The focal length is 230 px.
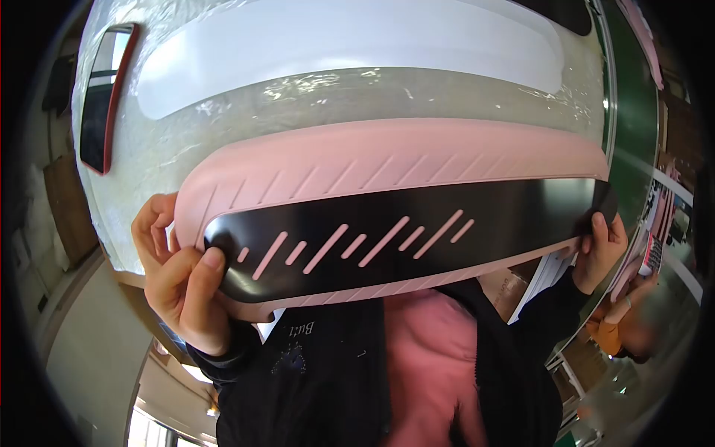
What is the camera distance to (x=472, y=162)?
12.8 centimetres

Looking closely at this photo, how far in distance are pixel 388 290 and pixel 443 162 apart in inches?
4.43

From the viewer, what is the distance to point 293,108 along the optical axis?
0.14m

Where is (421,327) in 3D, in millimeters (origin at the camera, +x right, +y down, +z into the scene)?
(61, 112, 219)

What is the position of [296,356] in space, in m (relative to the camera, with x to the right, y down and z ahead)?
(-0.065, 0.132, 0.188)

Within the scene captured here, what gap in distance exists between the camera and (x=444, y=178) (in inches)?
5.20

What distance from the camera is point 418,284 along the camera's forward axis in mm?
188

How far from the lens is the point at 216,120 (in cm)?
13.7

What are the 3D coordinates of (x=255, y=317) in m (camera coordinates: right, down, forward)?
(-0.098, 0.087, 0.179)

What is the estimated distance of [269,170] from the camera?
4.52 inches

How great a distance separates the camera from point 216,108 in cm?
13.2

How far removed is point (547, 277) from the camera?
1.244 ft

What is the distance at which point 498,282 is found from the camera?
95.8 centimetres
